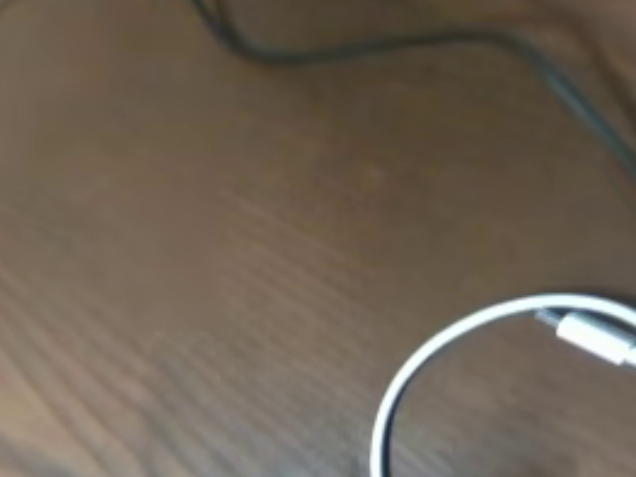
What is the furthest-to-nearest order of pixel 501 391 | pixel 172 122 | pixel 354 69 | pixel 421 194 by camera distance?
pixel 172 122 → pixel 354 69 → pixel 421 194 → pixel 501 391

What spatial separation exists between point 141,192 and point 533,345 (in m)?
0.142

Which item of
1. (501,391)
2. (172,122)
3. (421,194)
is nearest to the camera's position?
(501,391)

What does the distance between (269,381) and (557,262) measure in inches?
3.39

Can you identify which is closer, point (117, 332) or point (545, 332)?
point (545, 332)

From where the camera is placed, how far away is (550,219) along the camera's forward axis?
0.716 feet

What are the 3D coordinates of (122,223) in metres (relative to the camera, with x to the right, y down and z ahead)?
(-0.070, -0.005, 0.275)

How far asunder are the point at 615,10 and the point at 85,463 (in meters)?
0.208

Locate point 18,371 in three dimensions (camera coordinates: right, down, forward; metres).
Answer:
(-0.109, 0.048, 0.271)

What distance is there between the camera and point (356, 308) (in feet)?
0.755

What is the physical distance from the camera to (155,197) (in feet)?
0.895

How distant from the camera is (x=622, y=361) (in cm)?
19.9

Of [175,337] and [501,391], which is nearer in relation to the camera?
[501,391]

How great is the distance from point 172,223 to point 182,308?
1.23 inches

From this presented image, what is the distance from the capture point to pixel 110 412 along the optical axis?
25.0 centimetres

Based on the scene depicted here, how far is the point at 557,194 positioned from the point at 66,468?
17.3 cm

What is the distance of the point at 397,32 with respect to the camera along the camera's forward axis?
10.11 inches

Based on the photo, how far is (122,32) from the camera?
307mm

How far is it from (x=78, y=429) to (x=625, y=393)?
6.51 inches

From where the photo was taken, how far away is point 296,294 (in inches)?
9.41

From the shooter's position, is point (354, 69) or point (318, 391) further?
point (354, 69)

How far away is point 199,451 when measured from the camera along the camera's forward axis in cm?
23.3

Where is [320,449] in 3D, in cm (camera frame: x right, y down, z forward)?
(0.0, 5.9, 21.9)
